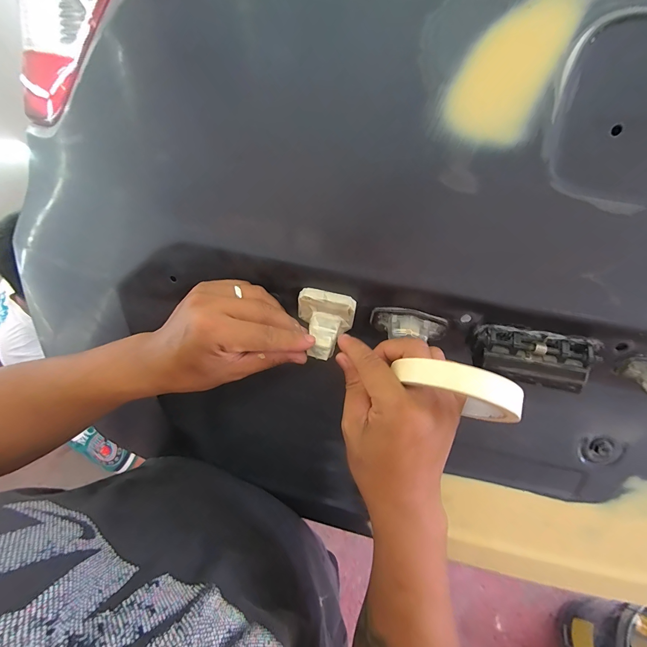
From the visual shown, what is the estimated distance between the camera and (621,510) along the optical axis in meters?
0.331

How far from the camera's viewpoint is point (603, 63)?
0.639 ft

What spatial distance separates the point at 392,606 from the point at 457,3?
0.415 metres

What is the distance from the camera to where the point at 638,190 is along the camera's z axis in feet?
0.700

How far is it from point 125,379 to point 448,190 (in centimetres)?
30.5

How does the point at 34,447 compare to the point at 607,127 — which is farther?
the point at 34,447

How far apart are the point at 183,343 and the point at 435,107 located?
0.248m

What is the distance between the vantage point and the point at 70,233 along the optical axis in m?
0.519

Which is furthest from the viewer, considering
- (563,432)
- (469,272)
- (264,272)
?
(563,432)

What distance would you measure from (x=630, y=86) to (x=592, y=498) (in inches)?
14.48

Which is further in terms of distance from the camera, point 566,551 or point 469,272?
point 566,551

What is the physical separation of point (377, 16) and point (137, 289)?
12.00 inches

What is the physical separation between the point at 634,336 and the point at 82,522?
0.454 m

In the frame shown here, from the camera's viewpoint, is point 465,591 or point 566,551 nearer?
point 566,551

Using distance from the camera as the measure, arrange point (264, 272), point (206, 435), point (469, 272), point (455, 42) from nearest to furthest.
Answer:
1. point (455, 42)
2. point (469, 272)
3. point (264, 272)
4. point (206, 435)

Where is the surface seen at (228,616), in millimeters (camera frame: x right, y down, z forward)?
(-64, 197, 213)

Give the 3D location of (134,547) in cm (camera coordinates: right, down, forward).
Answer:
(-14.4, 17.1, 24.2)

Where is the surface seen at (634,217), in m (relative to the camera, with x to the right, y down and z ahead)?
(0.214, -0.073, 0.219)

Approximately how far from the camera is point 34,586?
0.178m

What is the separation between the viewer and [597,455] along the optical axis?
0.322 meters

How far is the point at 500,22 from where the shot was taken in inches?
7.71

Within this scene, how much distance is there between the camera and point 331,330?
0.297 metres

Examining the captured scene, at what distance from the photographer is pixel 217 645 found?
0.190 m
